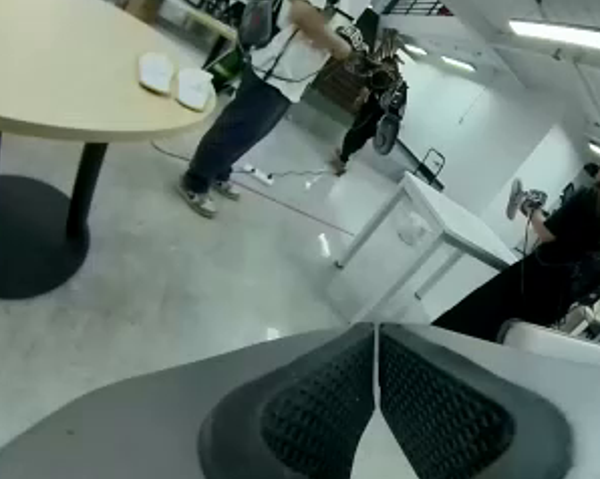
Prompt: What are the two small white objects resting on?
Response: They are on the round, light wood-coloured table.

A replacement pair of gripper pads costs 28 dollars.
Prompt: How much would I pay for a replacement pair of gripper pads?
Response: 28 dollars

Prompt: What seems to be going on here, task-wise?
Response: People appear to be handling or working with equipment, but the gripper's own task isn't clear.

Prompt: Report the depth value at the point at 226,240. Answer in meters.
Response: Roughly 1.66 m.

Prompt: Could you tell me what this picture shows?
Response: A tilted view past a gripper's dark, textured jaws shows an indoor room with a round table, a white table, several people and a shiny pale floor.

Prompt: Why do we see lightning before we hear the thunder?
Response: Light travels through air much faster than sound does.

